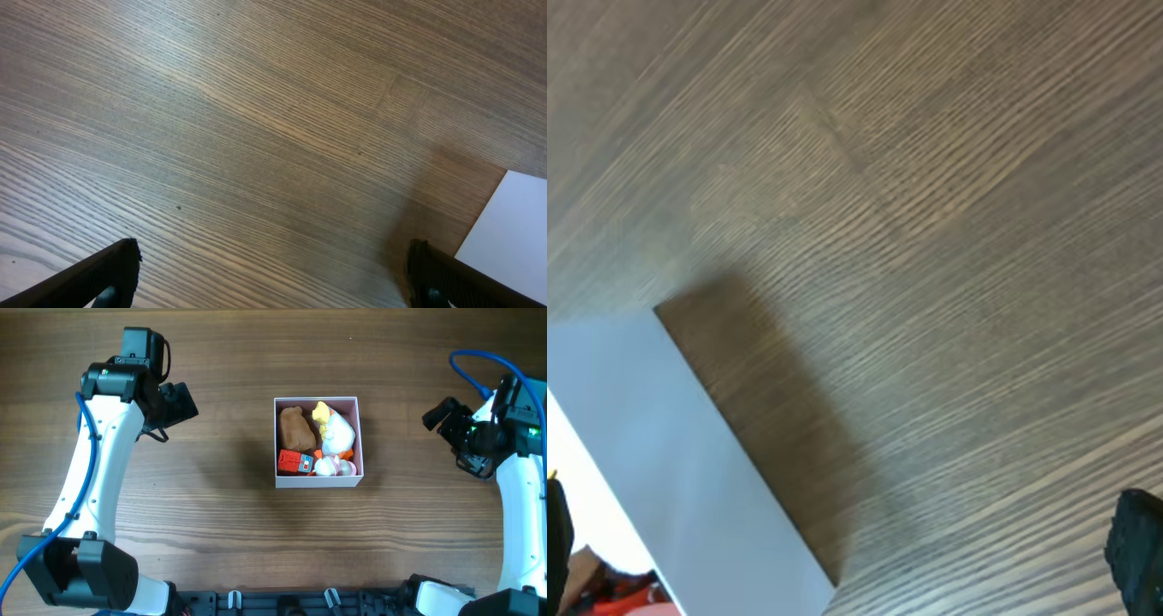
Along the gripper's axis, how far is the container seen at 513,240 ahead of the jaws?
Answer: 6 in
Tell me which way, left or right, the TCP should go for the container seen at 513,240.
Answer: right
